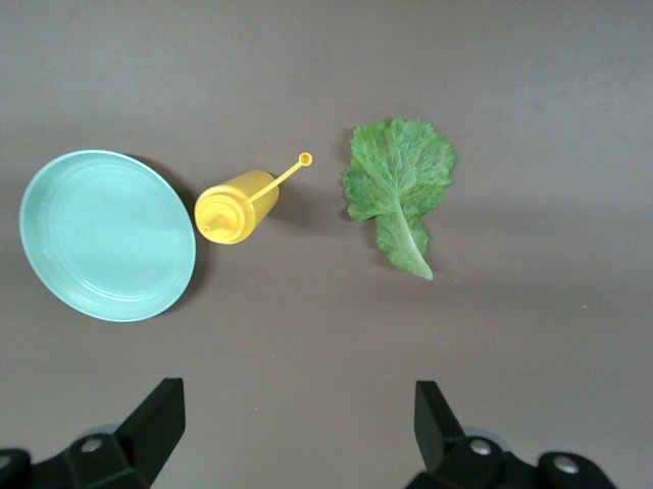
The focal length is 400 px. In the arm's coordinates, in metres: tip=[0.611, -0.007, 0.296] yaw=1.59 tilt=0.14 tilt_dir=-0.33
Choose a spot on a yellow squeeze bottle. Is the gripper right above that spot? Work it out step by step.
Yellow squeeze bottle: pixel (230, 209)
Where the gripper would land: (328, 235)
Offset right in the picture: about -0.068 m
Offset up in the picture: about 0.054 m
Picture right, in the arm's axes = (cos(yaw), sin(yaw)) = (cos(1.59), sin(1.59)) = (-0.019, 1.000)
Picture up, in the arm's axes = (-sin(yaw), cos(yaw)) = (-1.000, -0.019)
Move = offset right * picture right + offset up * picture up = -0.068 * (-0.019, 1.000) + 0.054 * (-1.000, -0.019) = (-0.053, -0.069) m
New position = tip + move = (0.611, -0.007) + (-0.053, -0.069) = (0.558, -0.076) m
Length of the move = sqrt((-0.053)^2 + (-0.069)^2) = 0.087 m
Lined up (within 0.02 m)? 0.087 >= 0.02, so no
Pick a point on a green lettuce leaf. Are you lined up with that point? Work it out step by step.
Green lettuce leaf: pixel (395, 178)
Where the gripper would land: (328, 235)
Offset right in the picture: about 0.070 m
Offset up in the picture: about 0.065 m
Picture right, in the arm's axes = (cos(yaw), sin(yaw)) = (cos(1.59), sin(1.59)) = (-0.019, 1.000)
Picture up, in the arm's axes = (-sin(yaw), cos(yaw)) = (-1.000, -0.019)
Move = offset right * picture right + offset up * picture up = 0.070 * (-0.019, 1.000) + 0.065 * (-1.000, -0.019) = (-0.066, 0.069) m
New position = tip + move = (0.611, -0.007) + (-0.066, 0.069) = (0.545, 0.062) m
Length of the move = sqrt((-0.066)^2 + 0.069^2) = 0.095 m
Lined up (within 0.02 m)? 0.095 >= 0.02, so no
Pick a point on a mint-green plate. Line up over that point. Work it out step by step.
Mint-green plate: pixel (107, 234)
Where the gripper would land: (328, 235)
Offset right in the picture: about -0.256 m
Offset up in the picture: about 0.004 m
Picture right, in the arm's axes = (cos(yaw), sin(yaw)) = (cos(1.59), sin(1.59)) = (-0.019, 1.000)
Picture up, in the arm's axes = (-sin(yaw), cos(yaw)) = (-1.000, -0.019)
Move = offset right * picture right + offset up * picture up = -0.256 * (-0.019, 1.000) + 0.004 * (-1.000, -0.019) = (0.001, -0.256) m
New position = tip + move = (0.611, -0.007) + (0.001, -0.256) = (0.612, -0.263) m
Length of the move = sqrt(0.001^2 + (-0.256)^2) = 0.256 m
Lined up before moving (within 0.02 m)? 0.256 >= 0.02, so no
